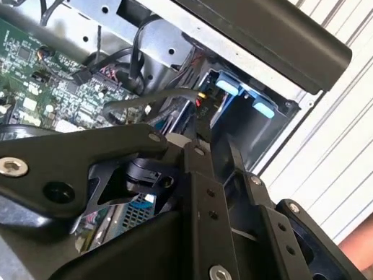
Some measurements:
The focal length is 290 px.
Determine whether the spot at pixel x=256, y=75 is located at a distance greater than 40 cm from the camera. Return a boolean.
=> False
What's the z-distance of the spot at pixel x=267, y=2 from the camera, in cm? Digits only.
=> 17.1
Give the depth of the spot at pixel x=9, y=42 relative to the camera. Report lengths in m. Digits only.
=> 0.325
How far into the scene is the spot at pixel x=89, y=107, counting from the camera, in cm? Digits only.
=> 35.1
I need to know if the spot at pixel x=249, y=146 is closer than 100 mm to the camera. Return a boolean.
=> False
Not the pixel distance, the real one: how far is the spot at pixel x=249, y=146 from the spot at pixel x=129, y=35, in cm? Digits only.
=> 14.0
